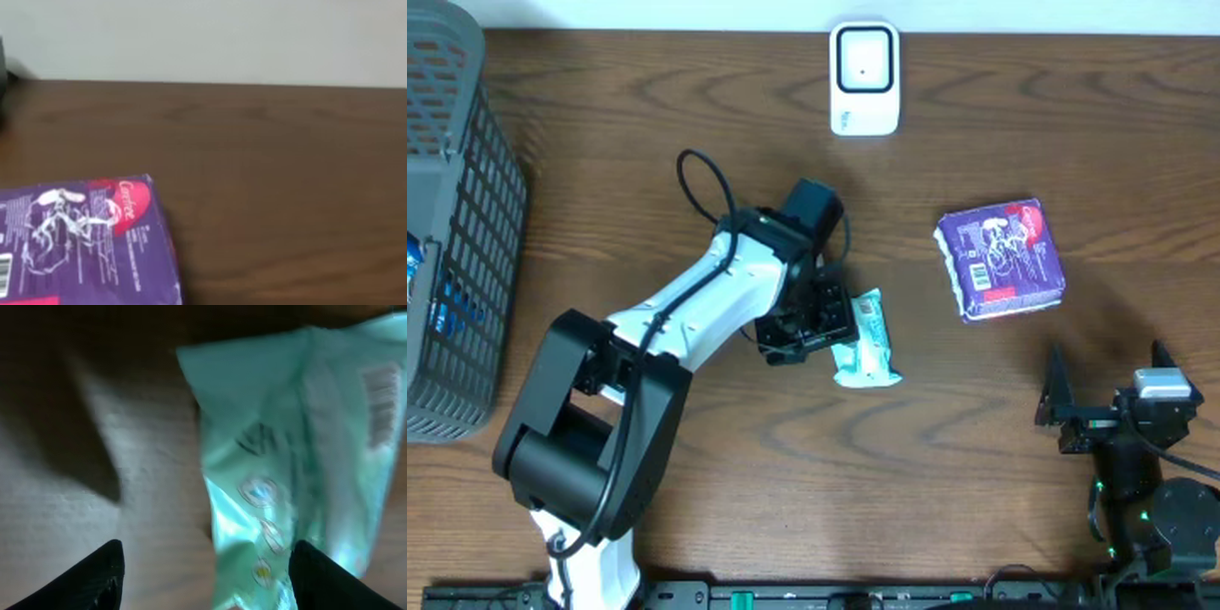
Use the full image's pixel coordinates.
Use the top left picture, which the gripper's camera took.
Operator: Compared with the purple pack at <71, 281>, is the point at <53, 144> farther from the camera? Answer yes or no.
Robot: yes
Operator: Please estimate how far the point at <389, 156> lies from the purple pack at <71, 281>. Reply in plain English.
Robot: Measured in 3D, the distance from the point at <389, 156> to the purple pack at <71, 281> is 345 millimetres.
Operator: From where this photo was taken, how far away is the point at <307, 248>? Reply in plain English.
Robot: The estimated depth of the point at <307, 248> from the camera is 358 millimetres.
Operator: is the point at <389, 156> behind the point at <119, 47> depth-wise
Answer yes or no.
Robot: no
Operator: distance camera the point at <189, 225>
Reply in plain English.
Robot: The camera is separated from the point at <189, 225> by 372 millimetres.
